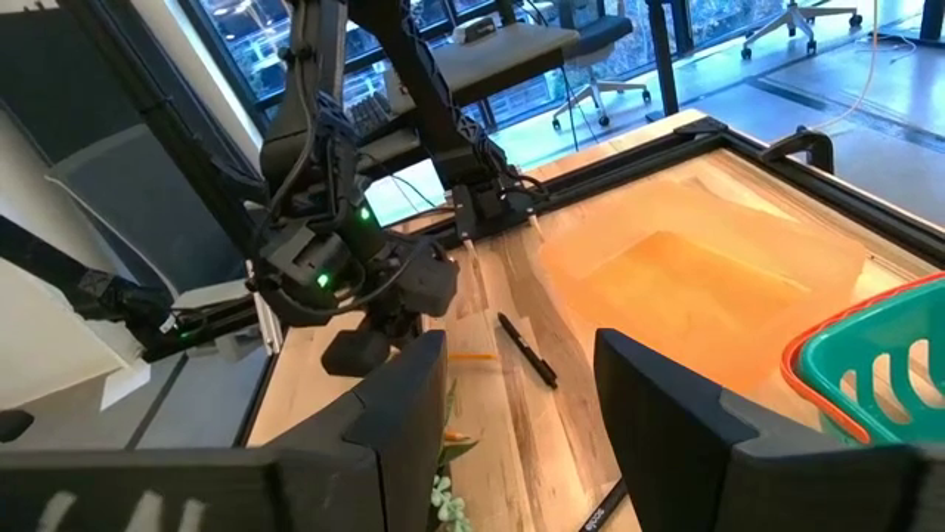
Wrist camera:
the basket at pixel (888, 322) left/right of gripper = right
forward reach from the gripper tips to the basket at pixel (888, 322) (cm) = 18.4
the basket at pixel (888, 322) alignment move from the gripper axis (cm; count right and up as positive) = 25.6, -8.8
